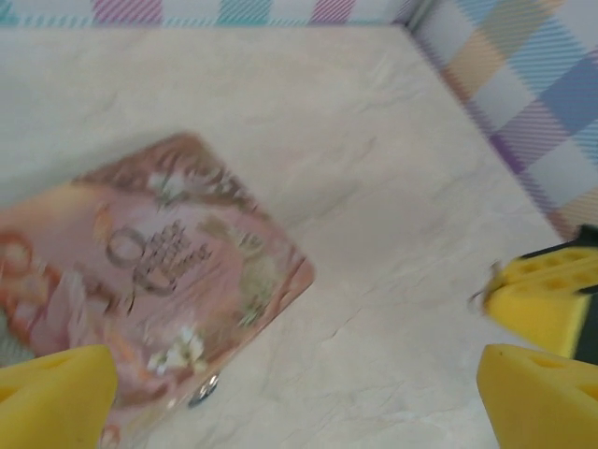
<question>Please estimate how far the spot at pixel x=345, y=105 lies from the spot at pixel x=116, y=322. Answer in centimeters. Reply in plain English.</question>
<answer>It's about 44.8 centimetres.</answer>
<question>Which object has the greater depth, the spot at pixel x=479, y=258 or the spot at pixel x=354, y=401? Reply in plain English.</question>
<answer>It would be the spot at pixel x=479, y=258.</answer>
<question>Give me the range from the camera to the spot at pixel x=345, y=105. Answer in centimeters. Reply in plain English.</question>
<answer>About 55.8 centimetres.</answer>
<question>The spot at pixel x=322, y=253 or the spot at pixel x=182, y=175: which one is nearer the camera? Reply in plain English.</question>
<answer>Going with the spot at pixel x=182, y=175.</answer>
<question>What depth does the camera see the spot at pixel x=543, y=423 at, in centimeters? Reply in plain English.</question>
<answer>Around 7.1 centimetres.</answer>
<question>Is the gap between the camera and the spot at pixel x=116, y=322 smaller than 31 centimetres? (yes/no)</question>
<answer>Yes.</answer>
